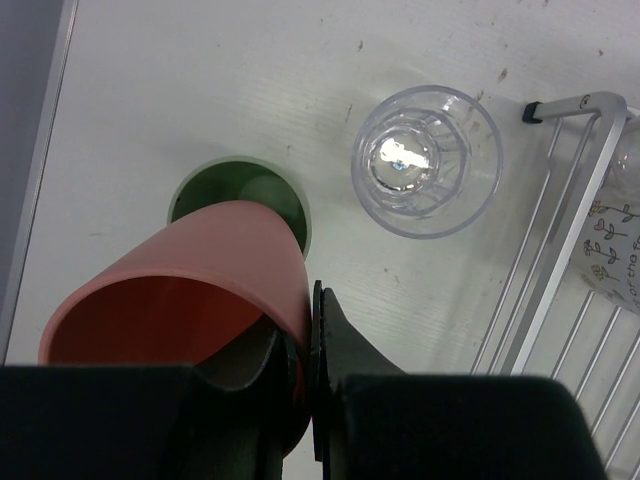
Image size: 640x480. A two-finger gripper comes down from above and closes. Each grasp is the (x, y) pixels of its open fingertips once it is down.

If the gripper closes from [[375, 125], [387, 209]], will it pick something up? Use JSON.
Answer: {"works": false, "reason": "too_narrow"}

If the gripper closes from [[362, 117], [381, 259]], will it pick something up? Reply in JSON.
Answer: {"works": false, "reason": "finger_hits_object"}

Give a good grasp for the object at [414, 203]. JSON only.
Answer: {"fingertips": [[373, 92], [389, 239]]}

